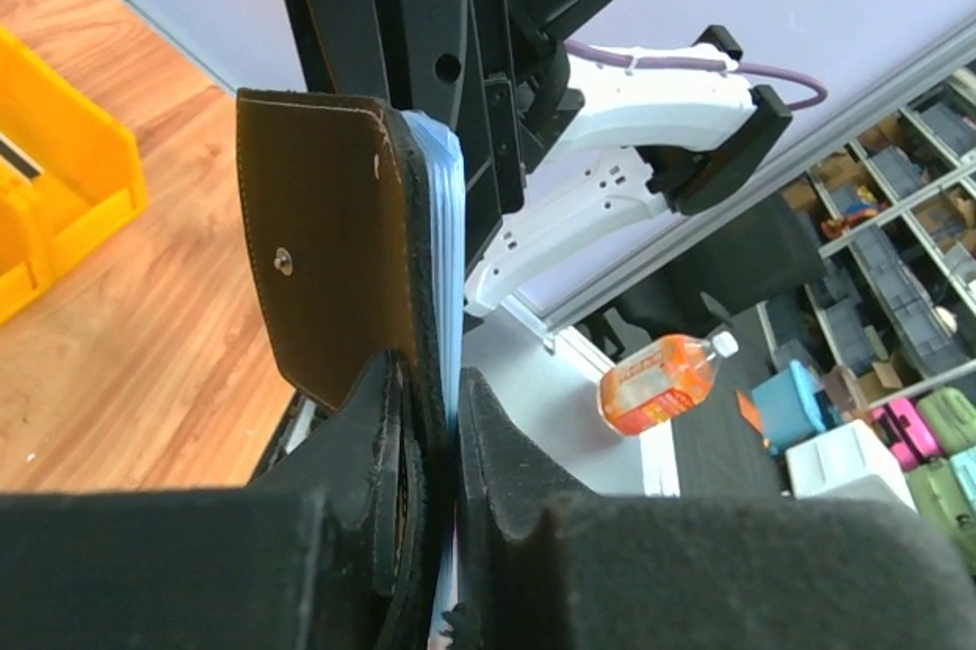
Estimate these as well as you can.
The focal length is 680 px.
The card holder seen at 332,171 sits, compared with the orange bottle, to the left in the photo.
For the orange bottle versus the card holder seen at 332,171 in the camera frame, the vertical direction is down.
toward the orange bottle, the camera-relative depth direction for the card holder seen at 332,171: farther
